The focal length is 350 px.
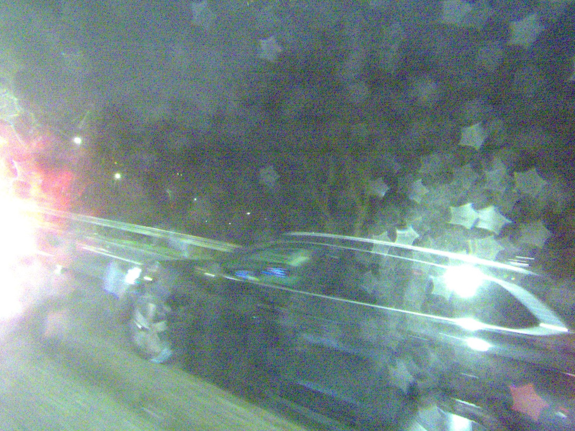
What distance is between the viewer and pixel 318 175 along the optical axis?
15.8 m

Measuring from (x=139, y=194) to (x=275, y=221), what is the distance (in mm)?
9261

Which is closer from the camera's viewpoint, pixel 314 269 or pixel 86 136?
pixel 314 269

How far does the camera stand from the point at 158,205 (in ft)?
64.2

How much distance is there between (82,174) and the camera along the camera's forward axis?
121 feet

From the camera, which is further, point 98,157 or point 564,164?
point 98,157

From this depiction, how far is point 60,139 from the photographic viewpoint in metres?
30.2

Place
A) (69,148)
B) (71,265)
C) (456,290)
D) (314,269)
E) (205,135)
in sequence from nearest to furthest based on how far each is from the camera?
(456,290), (314,269), (71,265), (69,148), (205,135)

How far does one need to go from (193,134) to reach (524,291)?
111ft

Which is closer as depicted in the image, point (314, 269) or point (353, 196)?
point (314, 269)

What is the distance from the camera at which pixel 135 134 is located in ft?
105

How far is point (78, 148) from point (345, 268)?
114 ft

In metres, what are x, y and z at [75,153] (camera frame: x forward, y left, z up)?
(31.19, 18.24, 5.14)

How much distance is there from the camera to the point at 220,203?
65.1ft

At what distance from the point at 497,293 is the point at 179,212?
17.9 metres

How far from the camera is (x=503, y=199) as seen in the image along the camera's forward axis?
12.7 m

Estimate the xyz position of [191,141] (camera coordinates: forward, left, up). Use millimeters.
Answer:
(39601, 10605, 7816)

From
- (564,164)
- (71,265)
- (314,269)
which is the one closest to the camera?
(314,269)

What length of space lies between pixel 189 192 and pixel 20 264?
38.5 ft

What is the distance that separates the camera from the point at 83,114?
38.3 meters

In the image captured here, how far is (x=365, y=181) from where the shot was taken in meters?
12.7

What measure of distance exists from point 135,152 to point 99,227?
17.0 metres

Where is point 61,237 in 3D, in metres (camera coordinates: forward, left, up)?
(13.40, 8.40, -0.80)
